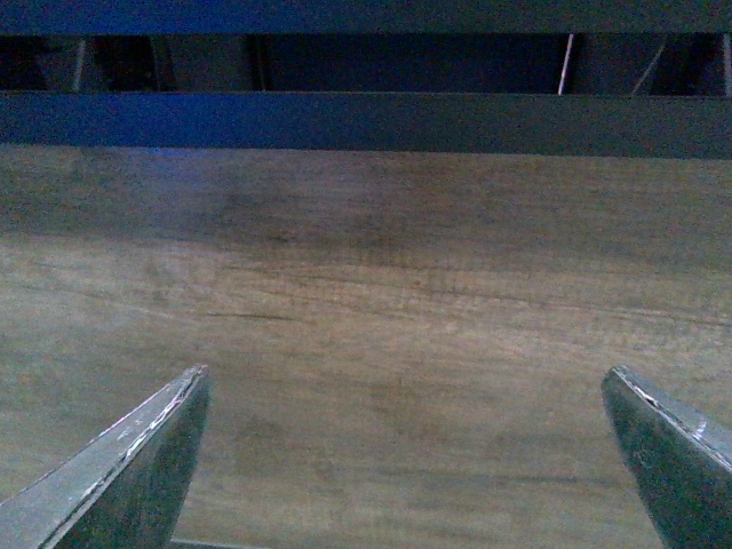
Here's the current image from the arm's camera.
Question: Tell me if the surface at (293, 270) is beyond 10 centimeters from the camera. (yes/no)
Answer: Yes

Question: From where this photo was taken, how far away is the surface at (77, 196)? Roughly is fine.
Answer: Roughly 29 centimeters

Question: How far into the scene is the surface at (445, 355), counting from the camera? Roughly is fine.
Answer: Roughly 30 centimeters

